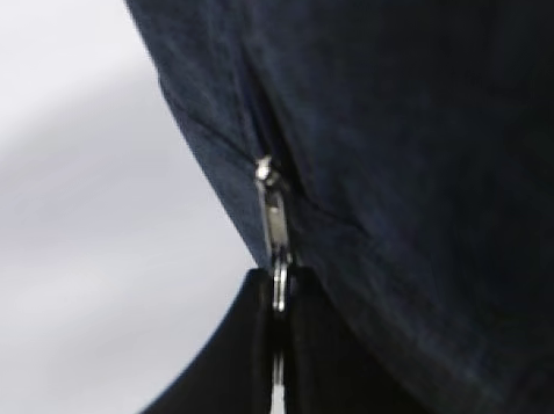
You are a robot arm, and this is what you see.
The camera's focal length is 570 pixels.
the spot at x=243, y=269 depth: 20 centimetres
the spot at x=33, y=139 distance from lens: 28 centimetres
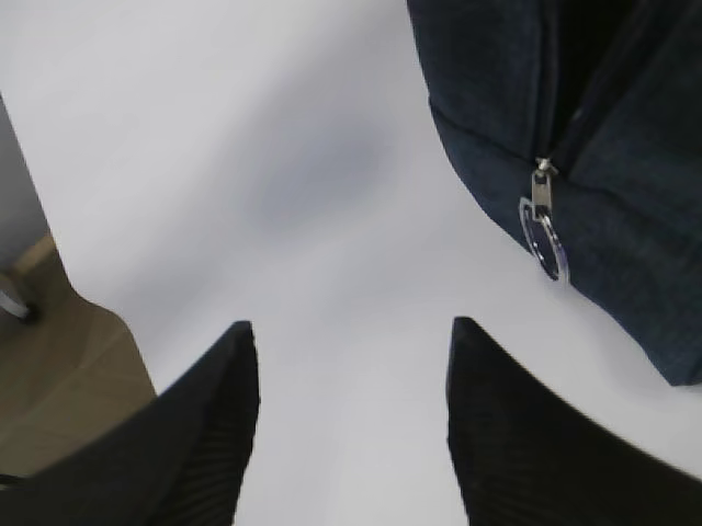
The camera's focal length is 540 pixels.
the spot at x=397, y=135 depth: 29 centimetres
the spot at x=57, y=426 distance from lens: 125 centimetres
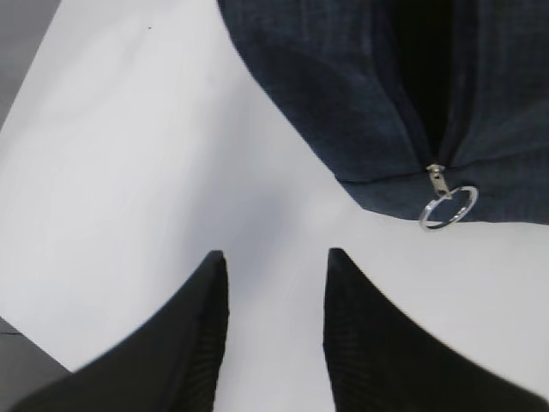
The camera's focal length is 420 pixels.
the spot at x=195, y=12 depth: 45 centimetres
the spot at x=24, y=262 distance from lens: 48 centimetres
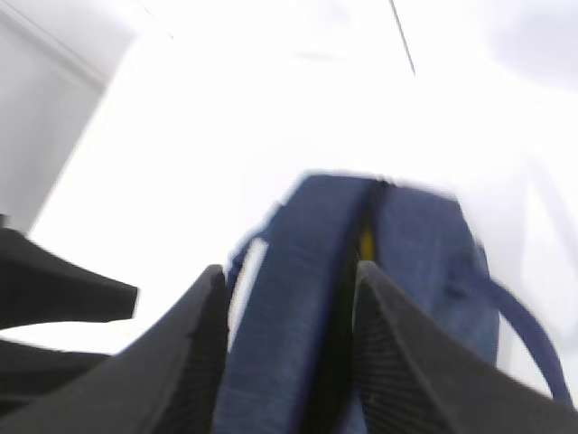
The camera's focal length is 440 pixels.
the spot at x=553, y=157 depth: 27 centimetres
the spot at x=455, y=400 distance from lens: 6 centimetres
